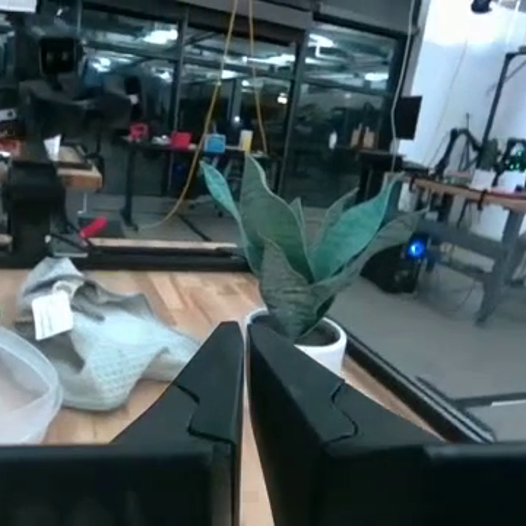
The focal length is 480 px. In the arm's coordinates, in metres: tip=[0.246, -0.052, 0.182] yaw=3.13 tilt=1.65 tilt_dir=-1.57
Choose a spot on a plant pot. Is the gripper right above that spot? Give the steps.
Plant pot: pixel (333, 351)
Where the gripper would land: below the image
Error right in the image ≈ 0.117 m
Error up in the image ≈ 0.284 m
Image right, in the arm's axes = (cos(yaw), sin(yaw)) = (cos(3.13), sin(3.13)) = (-1.000, 0.012)
Image up, in the arm's axes = (-sin(yaw), cos(yaw)) = (-0.012, -1.000)
Move = error right * image right + error up * image up = 0.117 * (-1.000, 0.012) + 0.284 * (-0.012, -1.000) = (-0.120, -0.283) m
Target = tip + move = (0.246, -0.052) + (-0.120, -0.283) = (0.126, -0.335) m
Length of the move = sqrt((-0.120)^2 + (-0.283)^2) = 0.307 m
Lined up (within 0.02 m)? 0.307 >= 0.02, so no
